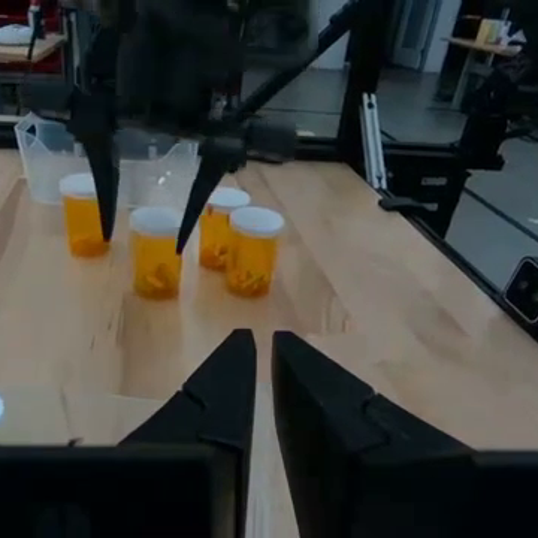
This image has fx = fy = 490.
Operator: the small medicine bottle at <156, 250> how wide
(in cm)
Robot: 3.5 centimetres, roughly.
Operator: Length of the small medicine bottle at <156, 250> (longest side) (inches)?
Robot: It's about 3.0 inches long.
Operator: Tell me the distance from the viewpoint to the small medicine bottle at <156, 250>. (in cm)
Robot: It's about 38.0 centimetres away.
